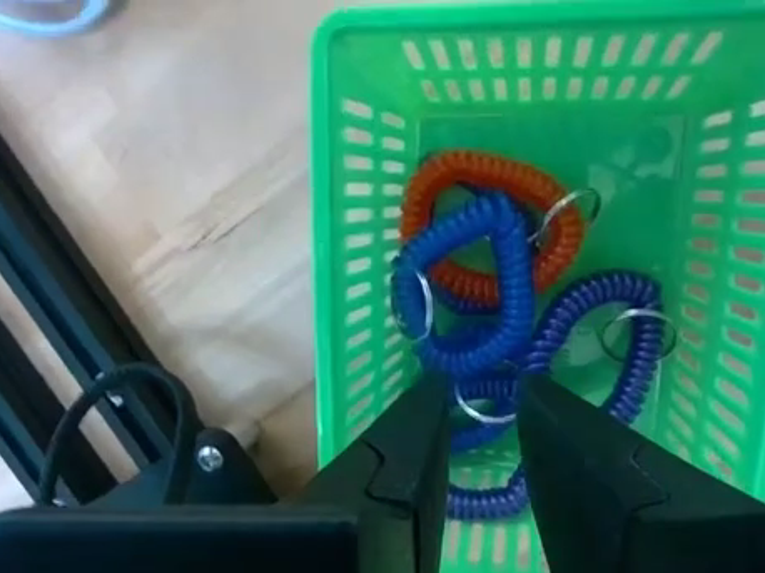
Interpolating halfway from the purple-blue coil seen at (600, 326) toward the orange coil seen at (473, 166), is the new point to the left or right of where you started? Left.
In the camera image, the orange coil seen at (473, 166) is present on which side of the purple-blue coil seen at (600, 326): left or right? Left.
